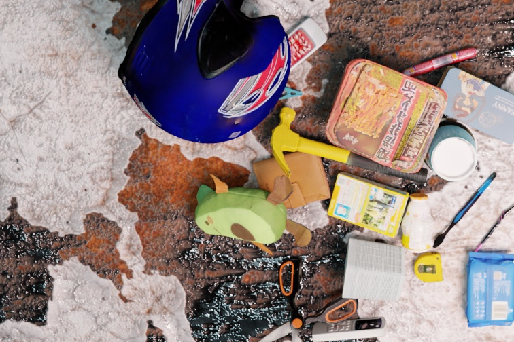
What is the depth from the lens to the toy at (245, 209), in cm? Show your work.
Edges: (200, 228), (309, 229)
True size across the view ≈ 20.5 cm
Size in the image = √((309 - 200)² + (229 - 228)²) = 109 px
Focal length ≈ 620 px
Depth = focal length × true size / size in the image = 620 × 20.5 / 109 = 116.6 cm
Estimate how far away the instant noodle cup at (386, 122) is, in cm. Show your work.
Edges: (336, 96), (434, 134)
True size across the view ≈ 18.8 cm
Size in the image = √((434 - 336)² + (134 - 96)²) = 105 px
Depth = focal length × true size / size in the image = 620 × 18.8 / 105 = 111.0 cm
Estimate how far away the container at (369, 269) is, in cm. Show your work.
Edges: (345, 269), (405, 269)
True size across the view ≈ 11.4 cm
Size in the image = 405 - 345 = 60 px
Depth = focal length × true size / size in the image = 620 × 11.4 / 60 = 117.8 cm
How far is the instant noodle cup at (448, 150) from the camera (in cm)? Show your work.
Edges: (451, 119), (451, 181)
True size across the view ≈ 11.2 cm
Size in the image = 181 - 119 = 62 px
Depth = focal length × true size / size in the image = 620 × 11.2 / 62 = 112.0 cm
